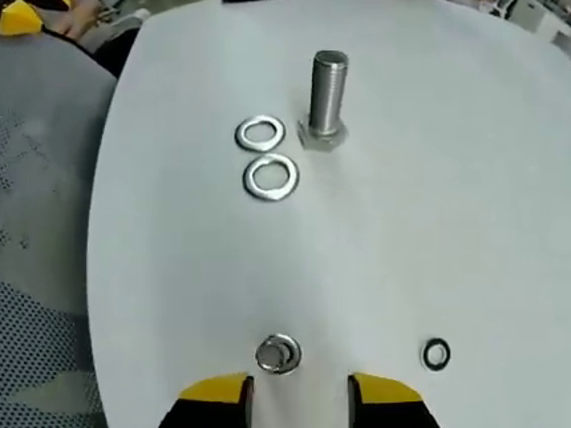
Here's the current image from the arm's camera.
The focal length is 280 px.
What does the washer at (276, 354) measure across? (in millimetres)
23 millimetres

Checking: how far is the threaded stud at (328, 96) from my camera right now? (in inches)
5.7 inches

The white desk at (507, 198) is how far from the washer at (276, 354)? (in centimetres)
20.5 centimetres

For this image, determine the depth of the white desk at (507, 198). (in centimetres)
17.0 centimetres

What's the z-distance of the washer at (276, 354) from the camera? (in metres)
0.138 metres

